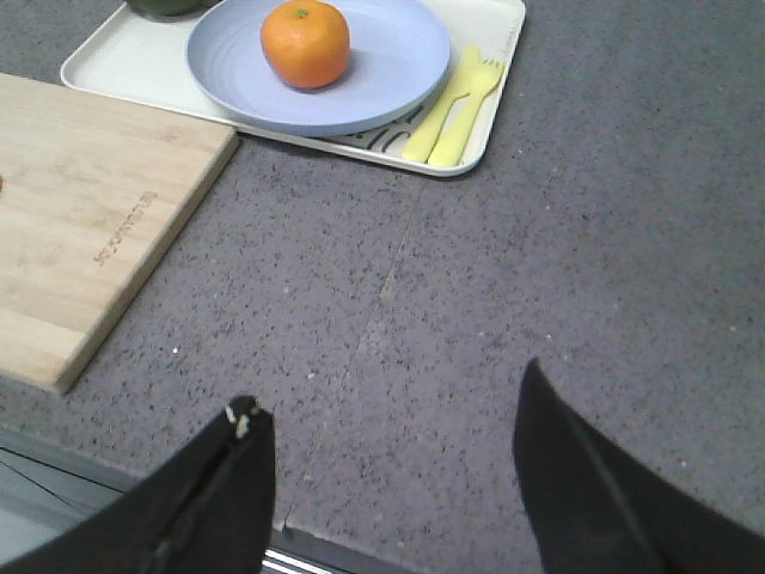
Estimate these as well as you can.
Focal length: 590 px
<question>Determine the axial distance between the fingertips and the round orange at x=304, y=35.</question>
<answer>The round orange at x=304, y=35 is 40.2 cm ahead.</answer>
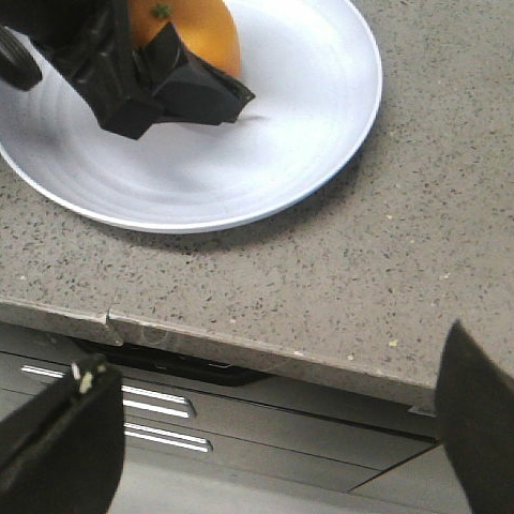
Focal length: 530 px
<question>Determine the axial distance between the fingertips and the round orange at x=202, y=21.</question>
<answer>The round orange at x=202, y=21 is 20.3 cm ahead.</answer>
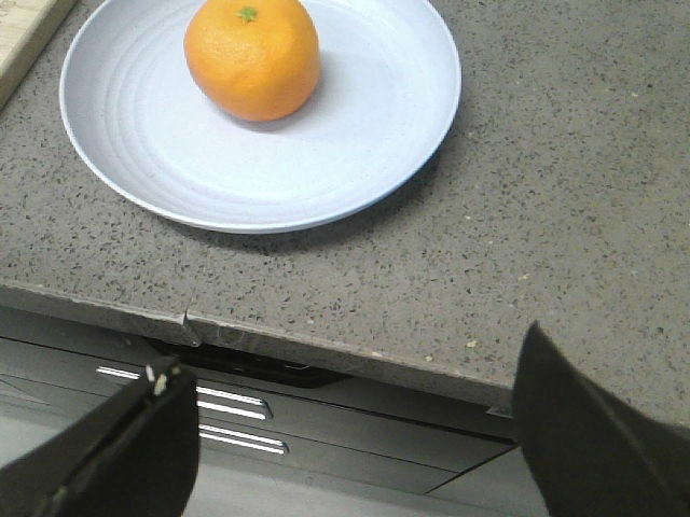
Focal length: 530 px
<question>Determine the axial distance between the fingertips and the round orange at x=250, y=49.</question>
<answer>The round orange at x=250, y=49 is 19.5 cm ahead.</answer>
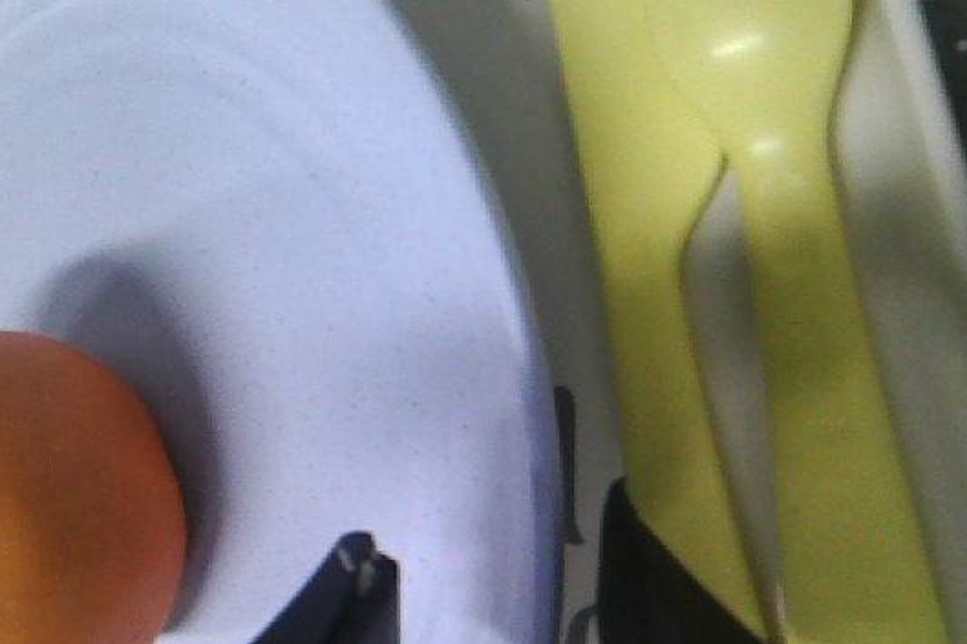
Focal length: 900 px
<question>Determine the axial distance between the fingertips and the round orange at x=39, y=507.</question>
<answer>The round orange at x=39, y=507 is 2.4 cm ahead.</answer>
